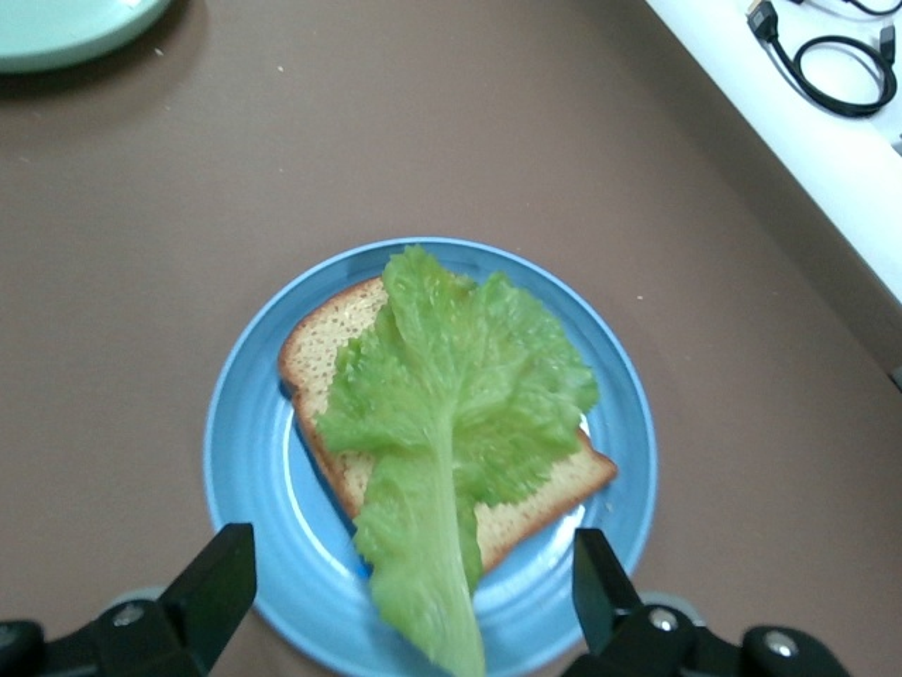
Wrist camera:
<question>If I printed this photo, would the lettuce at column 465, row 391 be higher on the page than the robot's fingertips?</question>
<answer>Yes.</answer>
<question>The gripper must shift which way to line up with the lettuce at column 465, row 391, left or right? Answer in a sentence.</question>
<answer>That's right.</answer>
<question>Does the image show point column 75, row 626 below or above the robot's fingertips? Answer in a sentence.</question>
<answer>In the image, point column 75, row 626 is below the robot's fingertips.</answer>
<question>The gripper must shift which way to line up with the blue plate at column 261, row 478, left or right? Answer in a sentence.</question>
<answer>That's left.</answer>
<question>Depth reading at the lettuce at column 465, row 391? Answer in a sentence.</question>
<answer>I'd estimate 224 millimetres.</answer>
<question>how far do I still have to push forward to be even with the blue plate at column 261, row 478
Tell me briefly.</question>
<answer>Around 68 millimetres to go.</answer>
